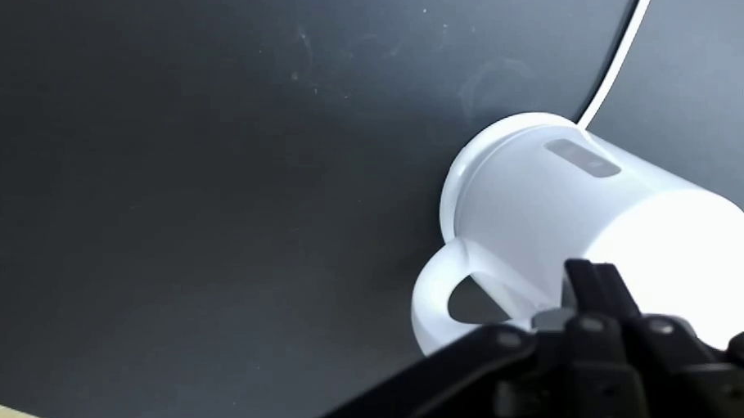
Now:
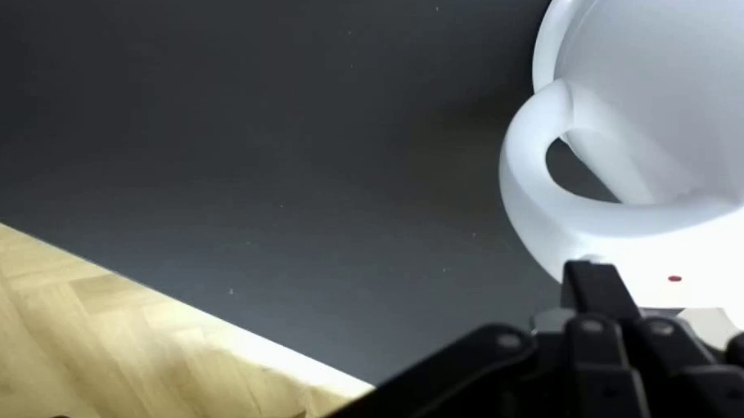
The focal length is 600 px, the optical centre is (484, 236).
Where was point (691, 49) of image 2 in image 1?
[525, 208]
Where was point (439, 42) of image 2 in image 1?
[366, 223]
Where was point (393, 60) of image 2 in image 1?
[332, 241]
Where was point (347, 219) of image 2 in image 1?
[313, 370]
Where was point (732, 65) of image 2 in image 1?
[548, 216]
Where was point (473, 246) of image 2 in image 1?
hidden
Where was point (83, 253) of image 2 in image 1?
out of view
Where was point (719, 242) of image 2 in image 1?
hidden
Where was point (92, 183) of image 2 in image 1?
[105, 372]
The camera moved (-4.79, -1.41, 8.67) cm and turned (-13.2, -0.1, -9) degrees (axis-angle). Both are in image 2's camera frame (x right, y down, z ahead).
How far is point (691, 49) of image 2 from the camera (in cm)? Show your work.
Same point in image 1: (525, 208)
Lens distortion: small
With the camera's turn undone = (525, 208) rotated by (13.2, 0.1, 9) degrees = (543, 73)
Shift in x = 543 − 691 = -148 px
Pixels from centre = 543 − 484 = 59 px
Depth = (focal length × move right − pixels from centre × move ahead) / shift = (600 × (-4.79) − 59 × 8.67) / (-148) = (-2874 − 511.53) / (-148) = -3385.53 / (-148) = 22.9 cm
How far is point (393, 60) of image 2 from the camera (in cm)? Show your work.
Same point in image 1: (332, 241)
Lens distortion: small
With the camera's turn undone = (332, 241) rotated by (13.2, 0.1, 9) degrees = (341, 76)
Shift in x = 341 − 393 = -52 px
Pixels from centre = 341 − 484 = -143 px
Depth = (focal length × move right − pixels from centre × move ahead) / shift = (600 × (-4.79) − (-143) × 8.67) / (-52) = (-2874 − (-1239.81)) / (-52) = -1634.19 / (-52) = 31.4 cm
